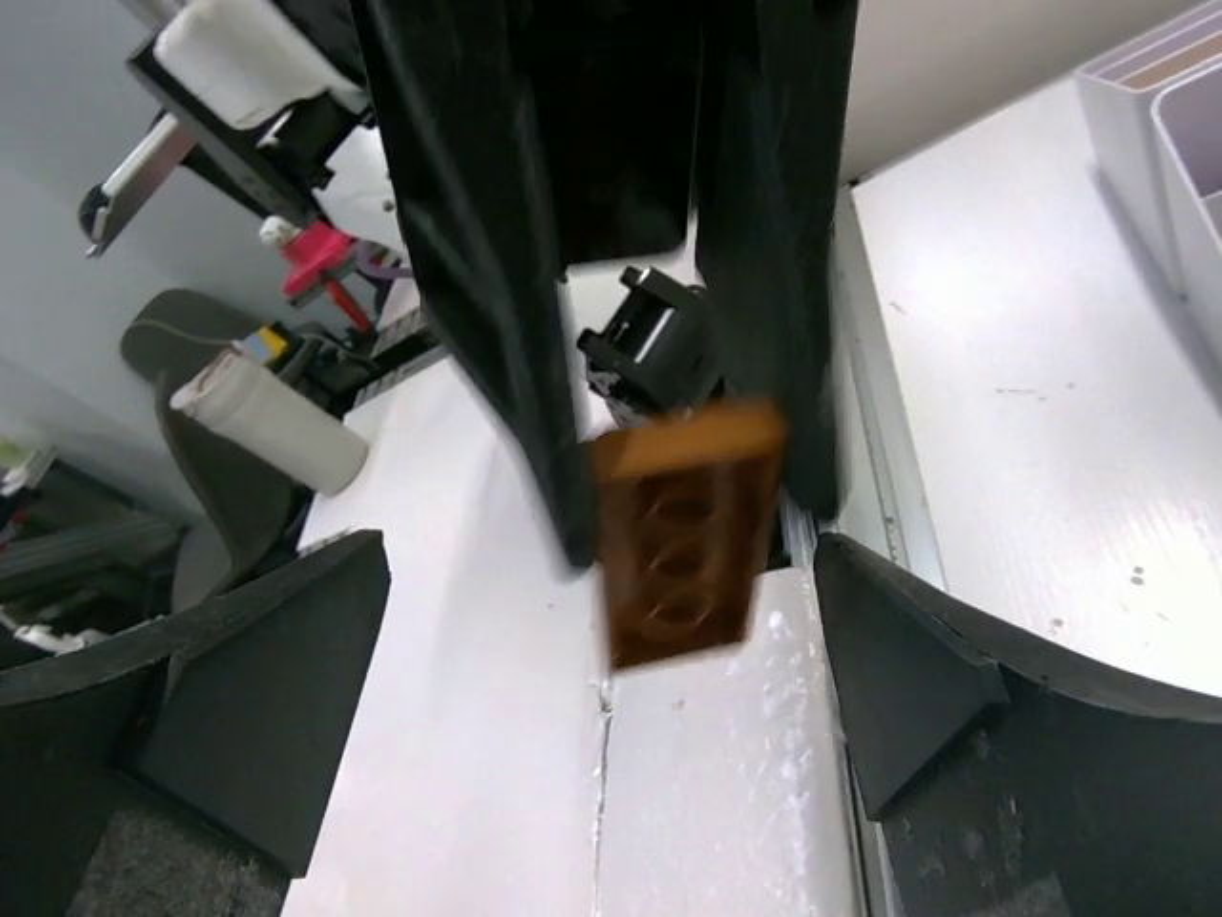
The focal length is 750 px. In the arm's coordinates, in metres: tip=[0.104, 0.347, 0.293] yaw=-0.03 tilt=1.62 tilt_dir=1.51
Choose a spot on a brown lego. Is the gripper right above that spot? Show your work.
Brown lego: pixel (684, 482)
Spot straight below the gripper: (977, 870)
Gap right in the image ≈ 0.029 m (as if seen from straight overhead; perspective puts the point's pixel left of the landing spot)
Gap up in the image ≈ -0.010 m (as if seen from straight overhead; perspective puts the point's pixel above the landing spot)
Image right, in the arm's axes = (cos(yaw), sin(yaw)) = (cos(-0.03), sin(-0.03)) = (1.000, -0.030)
Image up, in the arm's axes = (-sin(yaw), cos(yaw)) = (0.030, 1.000)
Move = gap right × image right + gap up × image up = 0.029 × (1.000, -0.030) + (-0.010) × (0.030, 1.000) = (0.029, -0.011) m
Goal = tip + move = (0.104, 0.347) + (0.029, -0.011) = (0.133, 0.336) m
Distance to move = √(0.029² + (-0.011)²) = 0.031 m
Lined up (within 0.02 m)? 0.031 ≥ 0.02, so no
